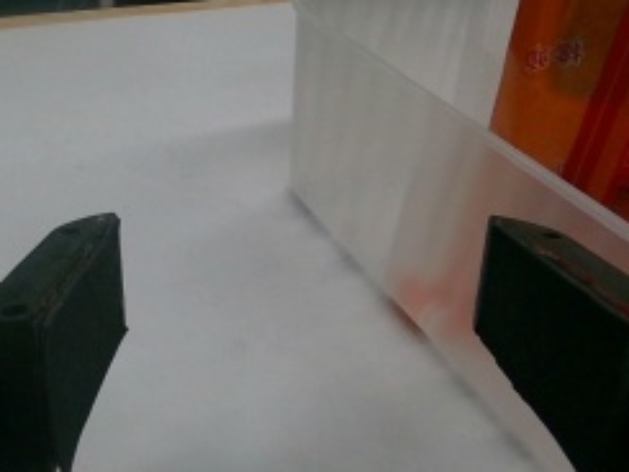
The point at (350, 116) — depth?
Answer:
20.8 centimeters
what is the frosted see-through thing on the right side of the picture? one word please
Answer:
container
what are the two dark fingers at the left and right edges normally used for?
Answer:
they're used for gripping and picking things up.
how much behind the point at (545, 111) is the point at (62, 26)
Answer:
18.3 centimeters
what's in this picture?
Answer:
a frosted see-through container with something orange and red in it sits on a pale surface, with two dark gripper fingers at the sides.
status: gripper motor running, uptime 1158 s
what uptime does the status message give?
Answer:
1158 s
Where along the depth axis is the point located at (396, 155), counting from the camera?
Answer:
19.4 centimeters
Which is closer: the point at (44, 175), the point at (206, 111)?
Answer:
the point at (44, 175)
